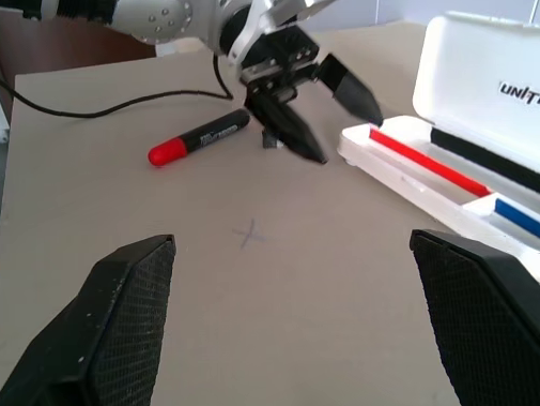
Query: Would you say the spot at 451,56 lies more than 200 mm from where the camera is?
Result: yes
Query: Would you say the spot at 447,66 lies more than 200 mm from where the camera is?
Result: yes
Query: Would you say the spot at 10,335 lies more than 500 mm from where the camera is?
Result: no
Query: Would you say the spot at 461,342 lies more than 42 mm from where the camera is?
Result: yes
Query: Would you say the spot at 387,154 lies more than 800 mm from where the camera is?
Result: no
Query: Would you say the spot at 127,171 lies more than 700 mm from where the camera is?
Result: no
